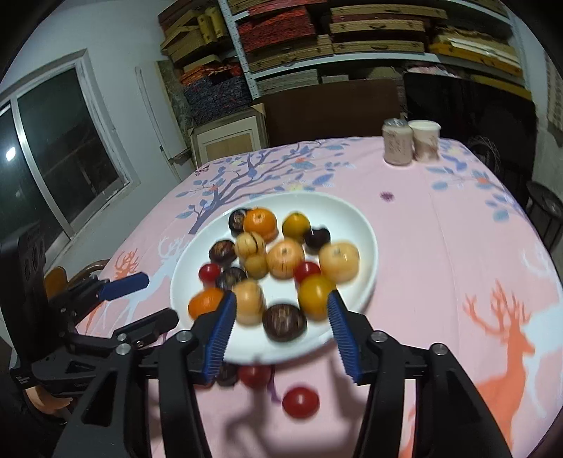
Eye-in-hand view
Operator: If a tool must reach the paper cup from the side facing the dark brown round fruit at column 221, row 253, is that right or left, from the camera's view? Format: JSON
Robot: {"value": "left"}
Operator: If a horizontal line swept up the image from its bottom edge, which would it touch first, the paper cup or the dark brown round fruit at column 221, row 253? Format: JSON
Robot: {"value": "the dark brown round fruit"}
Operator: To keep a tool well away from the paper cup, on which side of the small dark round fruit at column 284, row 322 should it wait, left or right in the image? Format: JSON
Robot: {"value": "left"}
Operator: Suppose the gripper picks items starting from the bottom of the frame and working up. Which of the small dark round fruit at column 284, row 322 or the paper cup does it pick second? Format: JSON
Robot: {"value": "the paper cup"}
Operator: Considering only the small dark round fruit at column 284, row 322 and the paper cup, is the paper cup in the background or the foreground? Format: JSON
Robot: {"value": "the background"}
